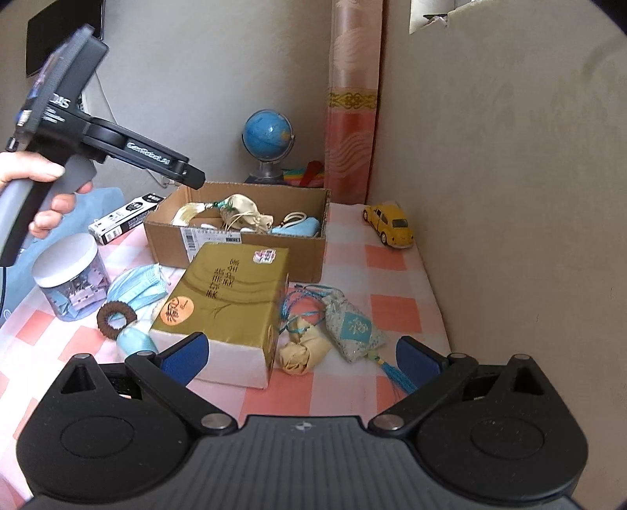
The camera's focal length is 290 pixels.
Query: How far is the yellow toy car at (x=388, y=224) to the cardboard box at (x=251, y=251) (centimetres)?
Result: 22.5
Query: What's the as-the-crow-flies distance from the spot at (x=311, y=34) to the globe at (x=269, y=137) (centimetres)?
Result: 51.1
Query: In this picture, how far from the camera is the gold tissue box at (x=231, y=306) (centimetres)?
Result: 22.7
Query: depth of the blue face mask at (x=137, y=286)
Use centimetres.
Result: 28.3
Query: The yellow toy car at (x=388, y=224) — depth (centimetres)?
Result: 41.9
Query: How far into the scene is the globe at (x=269, y=137), counting from the camera (centimetres)?
Result: 102.8
Query: Tell me the distance from the viewpoint to the black-and-white box at (x=125, y=218). Use centimetres.
Result: 44.1
